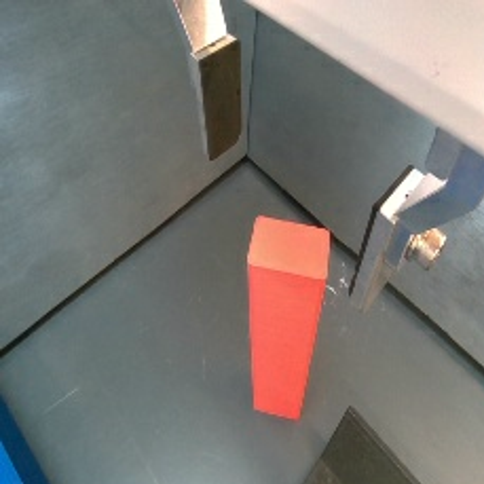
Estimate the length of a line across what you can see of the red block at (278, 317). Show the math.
Real span: about 3.7 cm
Edges: (250, 312), (315, 324)
Span in the image = sqrt((315 - 250)^2 + (324 - 312)^2) = 66 px
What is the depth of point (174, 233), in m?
0.377
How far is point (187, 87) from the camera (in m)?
0.385
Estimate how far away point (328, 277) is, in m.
0.350
